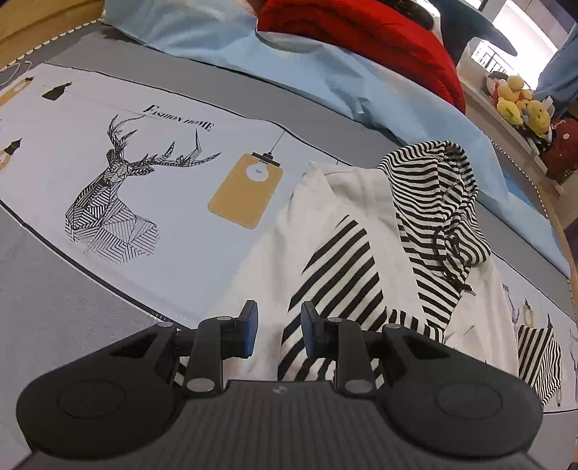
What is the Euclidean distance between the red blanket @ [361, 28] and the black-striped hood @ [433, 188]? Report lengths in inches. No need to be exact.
15 in.
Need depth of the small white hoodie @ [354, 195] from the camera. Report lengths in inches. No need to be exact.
13 in.
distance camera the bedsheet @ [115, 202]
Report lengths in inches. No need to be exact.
10 in.
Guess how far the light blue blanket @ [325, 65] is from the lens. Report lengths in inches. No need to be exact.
19 in.
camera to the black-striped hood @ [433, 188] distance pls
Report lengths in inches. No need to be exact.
15 in.
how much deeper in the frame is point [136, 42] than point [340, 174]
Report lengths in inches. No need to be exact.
5 in.
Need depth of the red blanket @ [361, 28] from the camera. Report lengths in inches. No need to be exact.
16 in.
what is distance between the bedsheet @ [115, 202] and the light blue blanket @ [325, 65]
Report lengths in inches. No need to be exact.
20 in.
